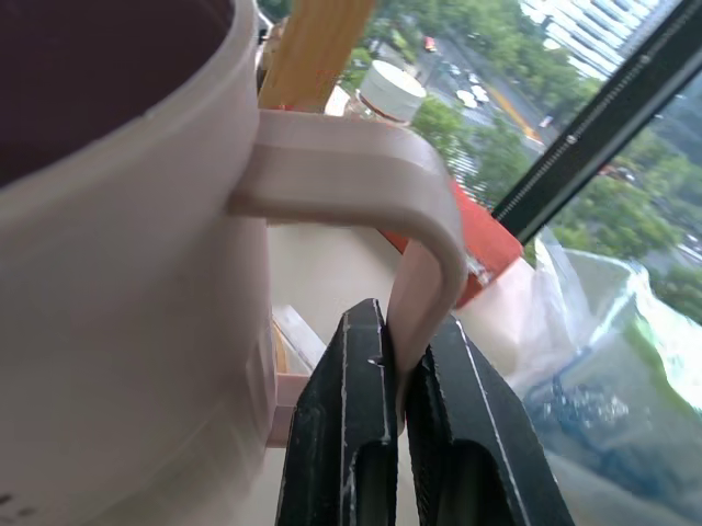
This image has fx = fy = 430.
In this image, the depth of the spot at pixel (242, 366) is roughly 84mm.
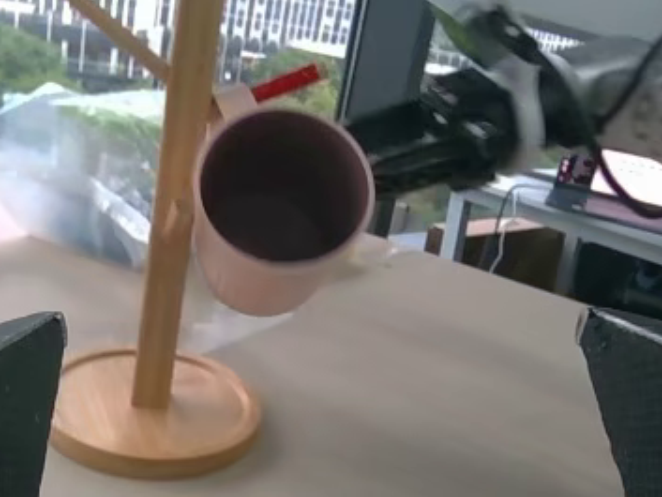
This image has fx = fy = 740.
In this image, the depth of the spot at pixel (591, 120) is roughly 412mm.
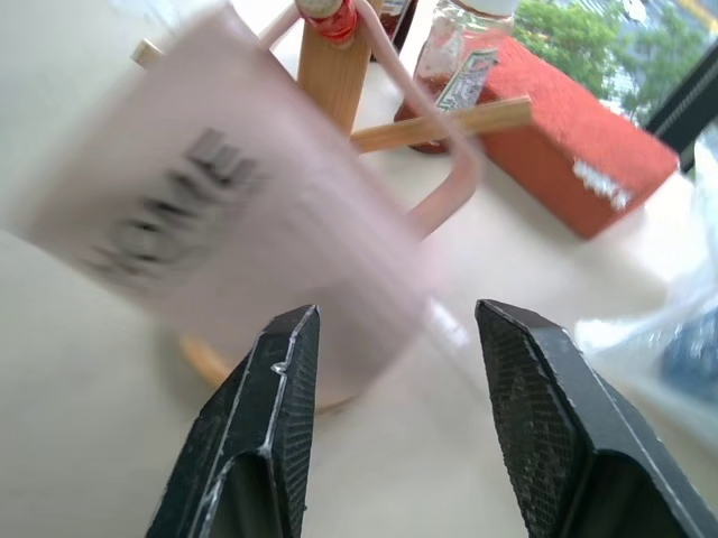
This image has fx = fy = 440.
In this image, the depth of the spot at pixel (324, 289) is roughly 144mm.
